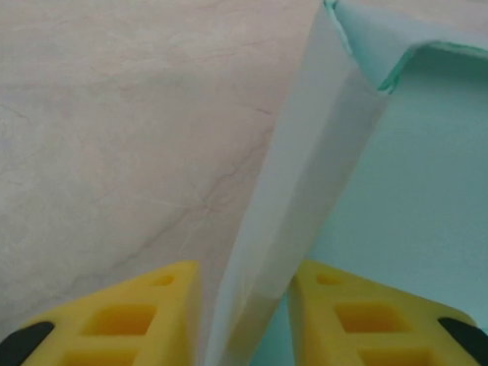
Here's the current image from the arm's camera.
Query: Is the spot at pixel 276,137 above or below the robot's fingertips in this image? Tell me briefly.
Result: The spot at pixel 276,137 appears above the robot's fingertips in the image.
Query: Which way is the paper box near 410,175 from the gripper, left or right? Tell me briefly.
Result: My answer: right.
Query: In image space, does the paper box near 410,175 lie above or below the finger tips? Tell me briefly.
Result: In the image, the paper box near 410,175 is above the finger tips.
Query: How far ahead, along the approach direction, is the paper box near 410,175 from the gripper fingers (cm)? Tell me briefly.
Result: The paper box near 410,175: 4.9 cm.
